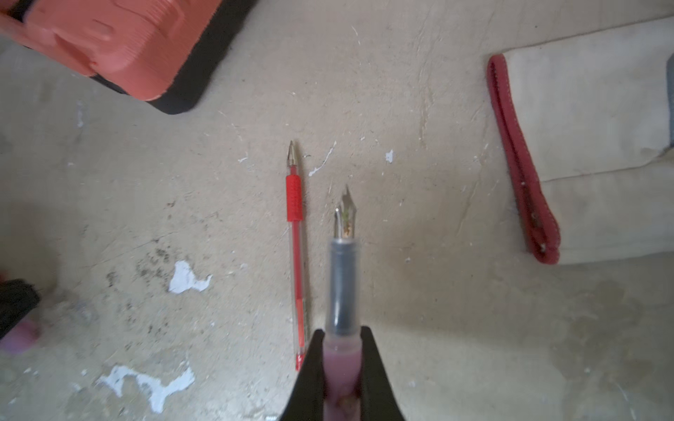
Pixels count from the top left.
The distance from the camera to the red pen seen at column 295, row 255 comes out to 15.4 cm.
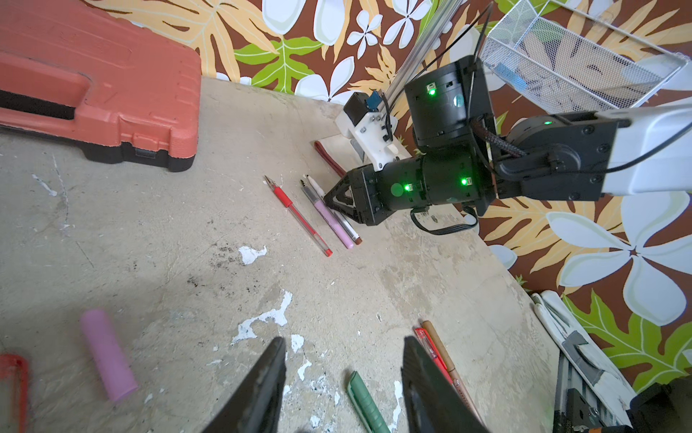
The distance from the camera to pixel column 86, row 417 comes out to 14.6 cm.
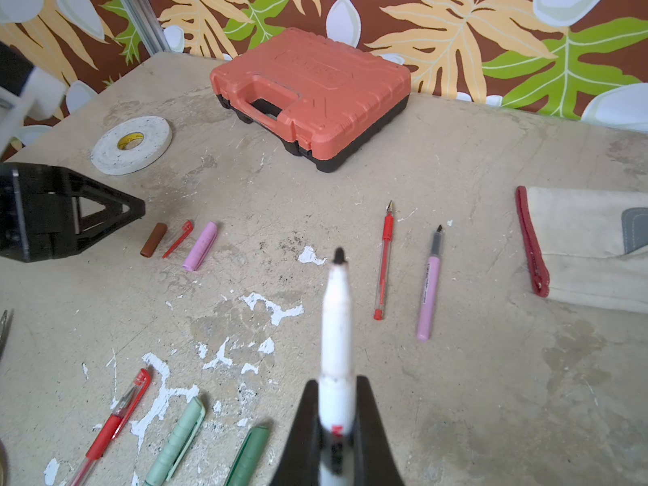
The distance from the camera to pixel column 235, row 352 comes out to 26.1 cm.
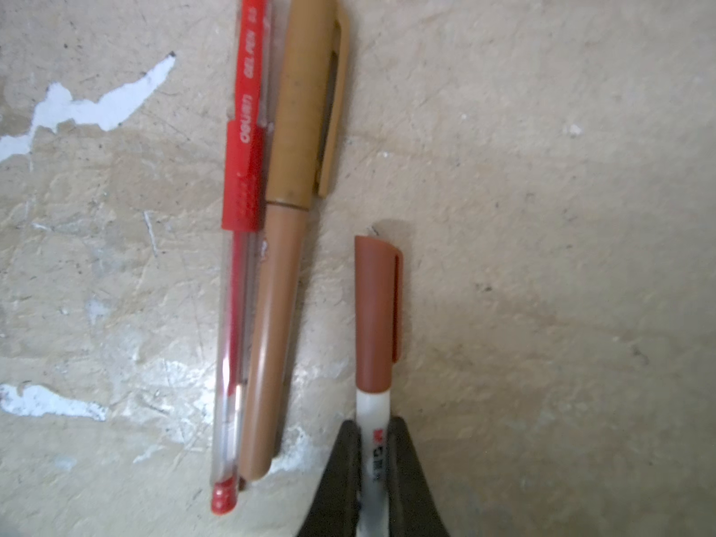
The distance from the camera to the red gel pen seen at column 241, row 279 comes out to 9.7 cm.
